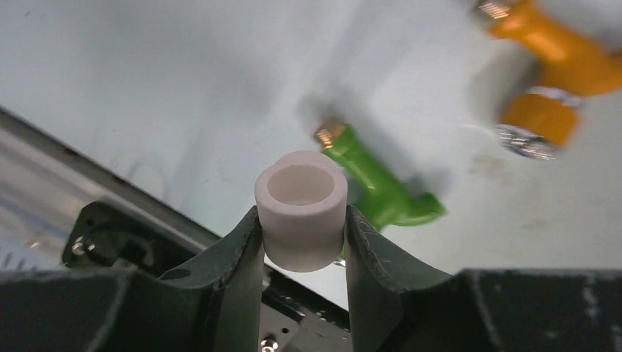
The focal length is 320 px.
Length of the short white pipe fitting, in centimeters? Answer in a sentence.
The maximum extent of the short white pipe fitting is roughly 5 cm.
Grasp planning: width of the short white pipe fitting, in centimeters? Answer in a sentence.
The real-world width of the short white pipe fitting is close to 3 cm.
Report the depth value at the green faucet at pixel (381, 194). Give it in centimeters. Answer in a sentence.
The distance from the camera to the green faucet at pixel (381, 194) is 21 cm.
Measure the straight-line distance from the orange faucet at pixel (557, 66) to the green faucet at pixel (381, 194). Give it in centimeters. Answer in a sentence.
The straight-line distance between the orange faucet at pixel (557, 66) and the green faucet at pixel (381, 194) is 13 cm.
